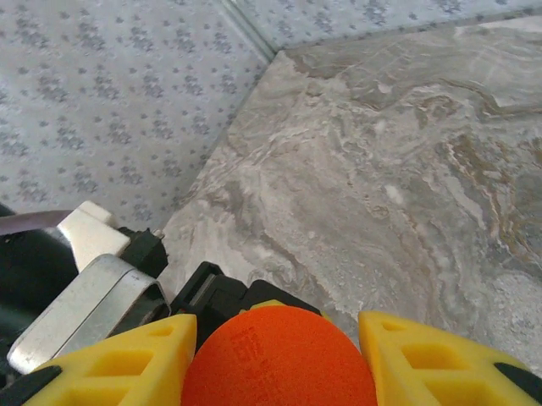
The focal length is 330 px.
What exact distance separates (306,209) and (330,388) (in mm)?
387

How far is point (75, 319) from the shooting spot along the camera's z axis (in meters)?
0.100

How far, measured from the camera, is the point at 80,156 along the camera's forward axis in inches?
24.63

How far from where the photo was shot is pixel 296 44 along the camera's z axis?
0.705 metres

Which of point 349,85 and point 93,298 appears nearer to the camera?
point 93,298

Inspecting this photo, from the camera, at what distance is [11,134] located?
1.826 ft

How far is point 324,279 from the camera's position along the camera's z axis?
1.264 feet

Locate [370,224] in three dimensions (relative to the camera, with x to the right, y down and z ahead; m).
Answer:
(0.113, 0.024, 0.381)

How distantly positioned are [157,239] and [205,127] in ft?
2.169

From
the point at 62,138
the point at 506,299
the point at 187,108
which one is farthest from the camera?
the point at 187,108

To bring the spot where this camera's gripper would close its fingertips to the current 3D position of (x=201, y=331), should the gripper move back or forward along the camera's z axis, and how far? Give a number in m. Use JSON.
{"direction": "forward", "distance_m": 0.074}

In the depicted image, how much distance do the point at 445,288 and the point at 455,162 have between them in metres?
0.137

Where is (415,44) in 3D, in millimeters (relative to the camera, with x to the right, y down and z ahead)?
(207, -230, 473)

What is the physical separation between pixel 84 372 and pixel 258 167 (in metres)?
0.521

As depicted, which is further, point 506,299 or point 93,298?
point 506,299

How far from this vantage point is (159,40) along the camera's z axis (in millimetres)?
651

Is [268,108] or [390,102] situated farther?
[268,108]

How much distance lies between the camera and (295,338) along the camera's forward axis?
7.9 centimetres

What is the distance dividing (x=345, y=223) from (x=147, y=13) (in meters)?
0.553

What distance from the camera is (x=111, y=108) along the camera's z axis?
2.079 feet

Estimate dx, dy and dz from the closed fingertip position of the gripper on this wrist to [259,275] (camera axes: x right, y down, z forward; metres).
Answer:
(-0.018, 0.063, 0.360)

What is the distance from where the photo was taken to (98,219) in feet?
0.436

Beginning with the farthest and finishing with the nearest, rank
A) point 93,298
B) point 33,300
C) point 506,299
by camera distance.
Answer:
point 506,299 > point 33,300 > point 93,298

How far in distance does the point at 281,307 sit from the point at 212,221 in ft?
1.690

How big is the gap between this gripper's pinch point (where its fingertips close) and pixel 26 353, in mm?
72

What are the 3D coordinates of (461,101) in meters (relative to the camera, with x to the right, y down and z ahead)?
(0.220, -0.119, 0.381)

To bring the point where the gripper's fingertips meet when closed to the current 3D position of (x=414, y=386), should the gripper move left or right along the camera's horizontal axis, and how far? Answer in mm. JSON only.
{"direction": "right", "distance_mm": 24}
